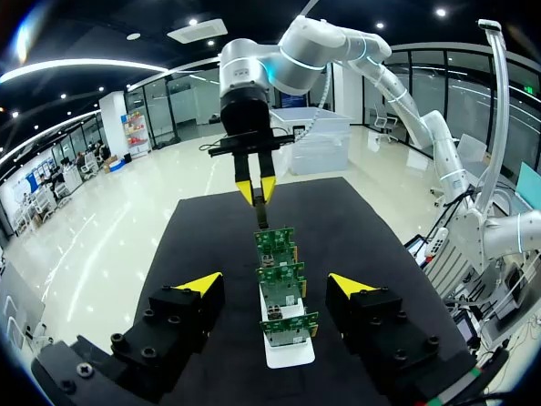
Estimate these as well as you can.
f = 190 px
Question: What's the range from the camera to the optical module at pixel (261, 216)?
Answer: 28.3 centimetres.

Question: I'd like the distance from the camera to the spot at (290, 156).
Answer: 249.4 centimetres.

Question: What's the camera's distance to the spot at (185, 68)?
Answer: 415.8 centimetres.

Question: please estimate depth for the spot at (124, 248)
Answer: 166.5 centimetres.

